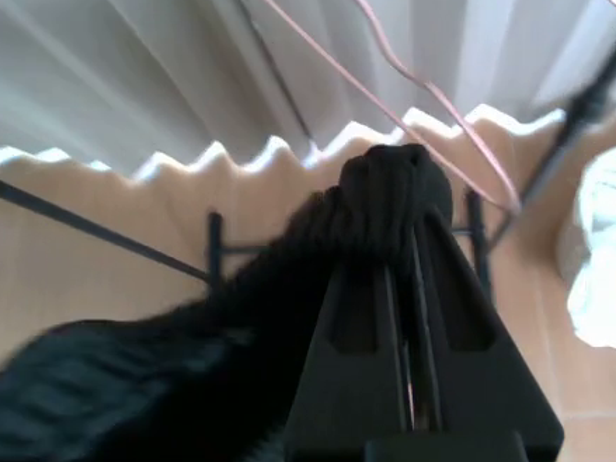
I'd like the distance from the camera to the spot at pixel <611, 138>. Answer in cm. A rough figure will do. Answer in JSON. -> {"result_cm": 121}
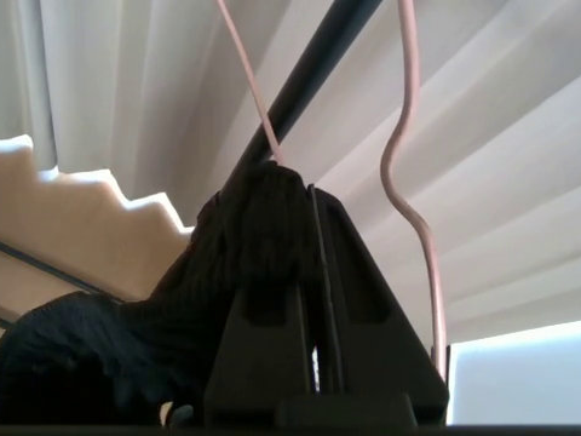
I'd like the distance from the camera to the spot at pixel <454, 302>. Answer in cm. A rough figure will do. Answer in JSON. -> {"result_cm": 117}
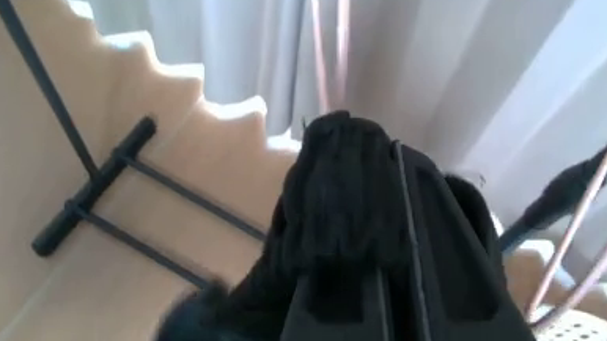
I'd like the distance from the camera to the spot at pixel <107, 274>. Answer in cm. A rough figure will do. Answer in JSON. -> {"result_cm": 117}
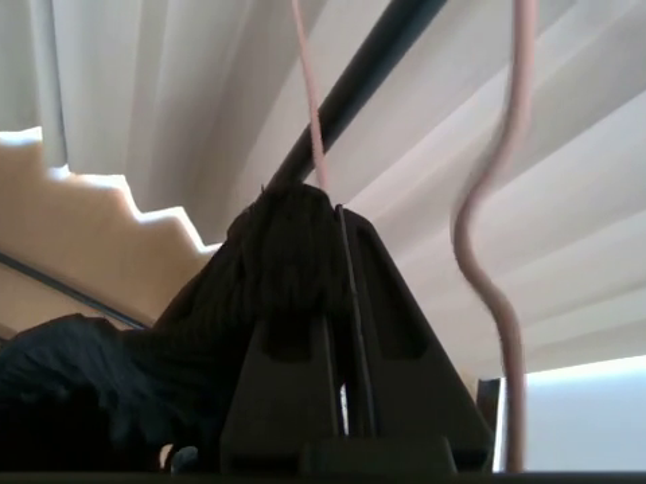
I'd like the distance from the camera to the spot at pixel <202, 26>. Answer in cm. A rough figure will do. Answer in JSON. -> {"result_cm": 70}
